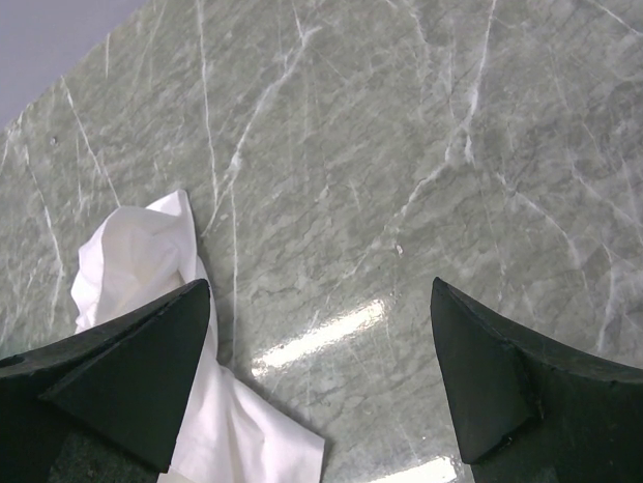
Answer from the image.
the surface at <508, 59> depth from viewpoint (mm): 303
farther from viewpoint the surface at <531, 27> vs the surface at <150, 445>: surface at <531, 27>
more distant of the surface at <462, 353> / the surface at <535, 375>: surface at <462, 353>
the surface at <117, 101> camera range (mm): 488
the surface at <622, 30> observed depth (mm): 273
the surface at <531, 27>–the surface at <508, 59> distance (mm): 28
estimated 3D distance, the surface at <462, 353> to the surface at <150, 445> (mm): 85
